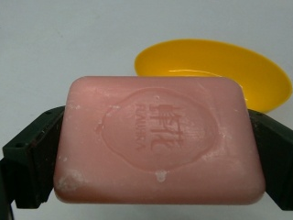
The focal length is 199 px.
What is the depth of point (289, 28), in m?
0.25
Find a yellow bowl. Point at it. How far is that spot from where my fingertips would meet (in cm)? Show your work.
Where the fingertips would meet: pixel (149, 125), depth ≈ 11.2 cm
Yellow bowl: pixel (233, 69), depth ≈ 18.4 cm
Forward = object depth - fingertip depth = 18.4 - 11.2 = 7.2 cm
Right of the fingertips ≈ 8.4 cm
Down from the fingertips ≈ -4.7 cm
Distance = sqrt(forward^2 + right^2 + down^2) = sqrt(7.2^2 + 8.4^2 + (-4.7)^2) = 12.0 cm
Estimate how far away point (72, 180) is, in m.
0.07
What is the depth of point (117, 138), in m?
0.07
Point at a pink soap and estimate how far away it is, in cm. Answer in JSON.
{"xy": [158, 138], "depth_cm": 7.5}
